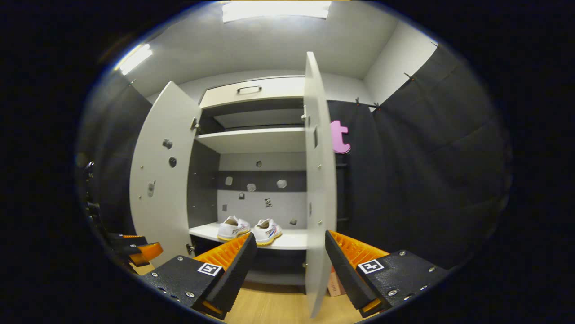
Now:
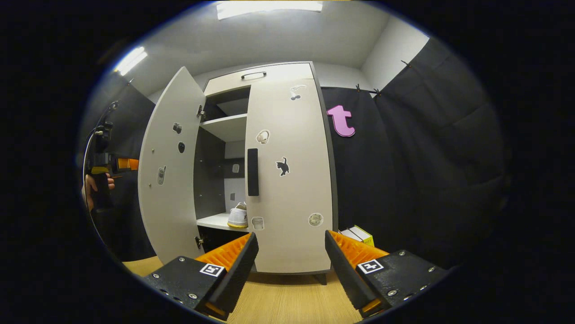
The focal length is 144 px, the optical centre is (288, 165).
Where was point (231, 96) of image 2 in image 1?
[227, 109]
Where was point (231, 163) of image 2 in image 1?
[224, 176]
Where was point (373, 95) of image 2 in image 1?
[372, 109]
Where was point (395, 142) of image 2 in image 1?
[391, 160]
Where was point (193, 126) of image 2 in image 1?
[186, 140]
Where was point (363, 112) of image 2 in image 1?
[360, 128]
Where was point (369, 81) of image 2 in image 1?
[370, 94]
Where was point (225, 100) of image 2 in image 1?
[221, 113]
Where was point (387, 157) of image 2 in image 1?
[382, 174]
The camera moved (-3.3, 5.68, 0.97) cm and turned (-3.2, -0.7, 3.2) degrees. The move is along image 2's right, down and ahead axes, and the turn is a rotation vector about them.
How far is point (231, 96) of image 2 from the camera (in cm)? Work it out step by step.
In image 1: (227, 109)
Lens distortion: too large to triangulate
Estimated depth ≈ 57.9 cm
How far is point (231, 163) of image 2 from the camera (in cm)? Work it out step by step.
In image 1: (224, 176)
Lens distortion: small
With the camera's turn undone = (224, 176) rotated by (3.2, 0.7, -3.2) degrees = (227, 171)
Shift in y = 171 - 163 = 8 px, too small to triangulate
Estimated depth ≈ 77.4 cm
